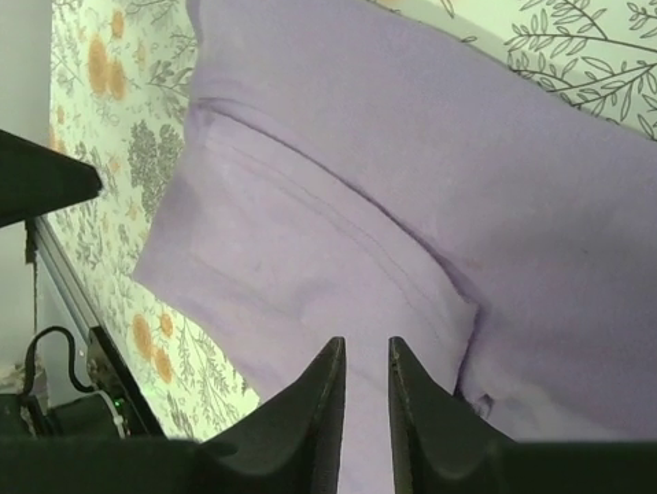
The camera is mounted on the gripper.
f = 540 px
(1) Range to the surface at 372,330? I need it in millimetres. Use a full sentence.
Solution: In camera coordinates, the surface at 372,330 has a depth of 239 mm.
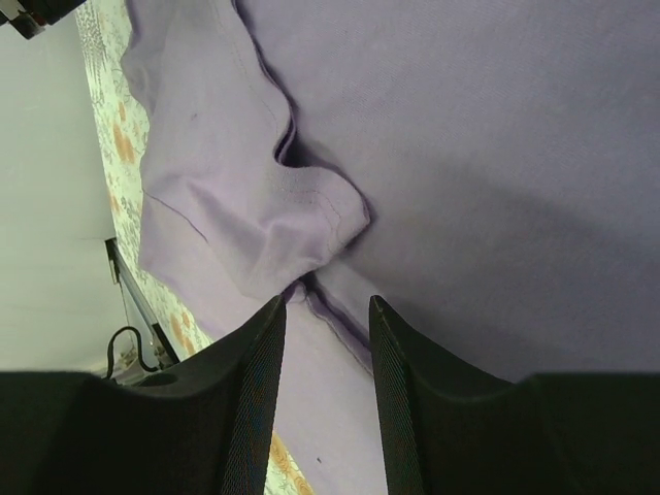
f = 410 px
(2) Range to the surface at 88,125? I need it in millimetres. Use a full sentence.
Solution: In camera coordinates, the surface at 88,125 has a depth of 565 mm.
